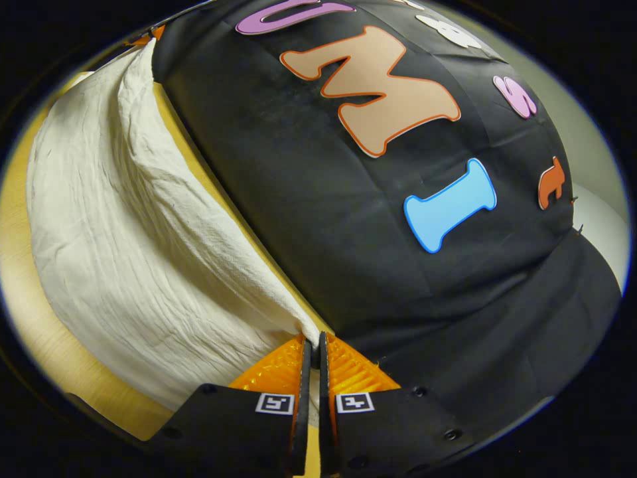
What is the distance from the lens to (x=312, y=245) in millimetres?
485

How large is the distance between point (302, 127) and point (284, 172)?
0.381 feet

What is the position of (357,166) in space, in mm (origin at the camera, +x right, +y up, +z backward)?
(78, 165, -395)

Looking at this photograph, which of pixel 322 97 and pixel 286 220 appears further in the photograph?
pixel 286 220

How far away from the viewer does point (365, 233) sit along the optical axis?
45.8cm

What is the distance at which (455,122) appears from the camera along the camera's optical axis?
0.325 metres

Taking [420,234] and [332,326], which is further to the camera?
[332,326]

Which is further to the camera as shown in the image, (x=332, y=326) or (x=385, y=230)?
(x=332, y=326)

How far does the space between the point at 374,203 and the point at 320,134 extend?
19.6 cm

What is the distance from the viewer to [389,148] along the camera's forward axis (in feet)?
1.224

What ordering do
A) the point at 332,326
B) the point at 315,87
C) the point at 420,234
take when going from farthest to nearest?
the point at 332,326 → the point at 420,234 → the point at 315,87

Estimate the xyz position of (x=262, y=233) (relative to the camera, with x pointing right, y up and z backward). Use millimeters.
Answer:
(-136, 16, -500)

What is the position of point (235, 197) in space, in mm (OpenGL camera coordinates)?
(-195, 112, -465)

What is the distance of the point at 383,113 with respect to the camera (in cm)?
33.8

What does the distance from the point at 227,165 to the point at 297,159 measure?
0.169m

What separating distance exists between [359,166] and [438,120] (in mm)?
223

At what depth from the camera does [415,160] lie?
38.1cm

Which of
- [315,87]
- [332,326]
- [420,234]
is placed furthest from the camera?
[332,326]

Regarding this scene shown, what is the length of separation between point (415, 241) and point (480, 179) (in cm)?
25.1

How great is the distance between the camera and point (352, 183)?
0.411 meters

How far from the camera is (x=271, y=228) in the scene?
483 mm

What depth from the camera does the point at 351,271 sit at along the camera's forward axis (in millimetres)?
505

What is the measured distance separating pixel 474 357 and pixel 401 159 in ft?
2.302
